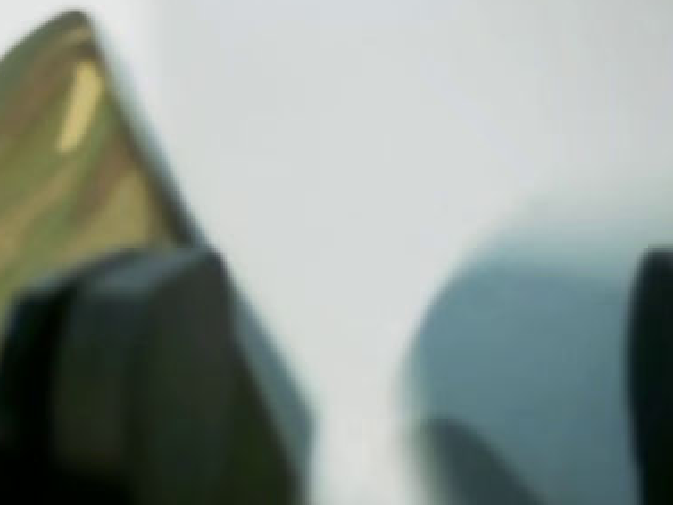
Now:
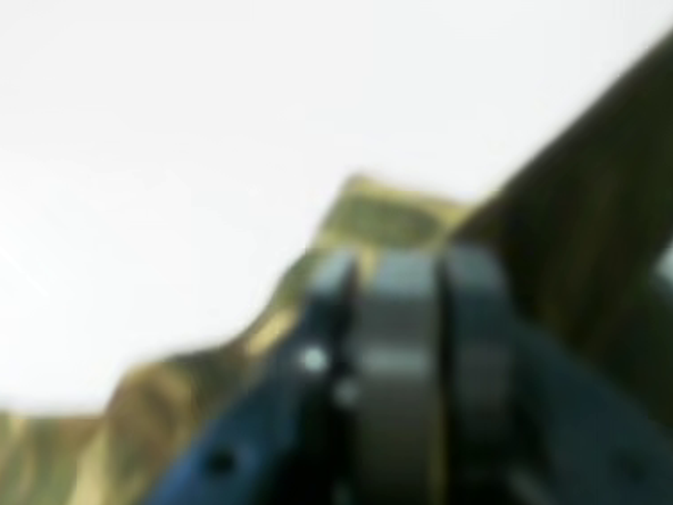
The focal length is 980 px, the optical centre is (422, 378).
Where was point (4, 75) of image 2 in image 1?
out of view
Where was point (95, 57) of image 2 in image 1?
out of view
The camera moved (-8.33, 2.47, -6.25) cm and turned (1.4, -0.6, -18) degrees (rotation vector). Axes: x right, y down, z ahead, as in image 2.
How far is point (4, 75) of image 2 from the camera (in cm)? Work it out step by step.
Same point in image 1: out of view, so can't triangulate
Estimated depth ≈ 32.4 cm
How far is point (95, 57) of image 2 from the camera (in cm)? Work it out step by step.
Same point in image 1: out of view, so can't triangulate
Estimated depth ≈ 30.7 cm
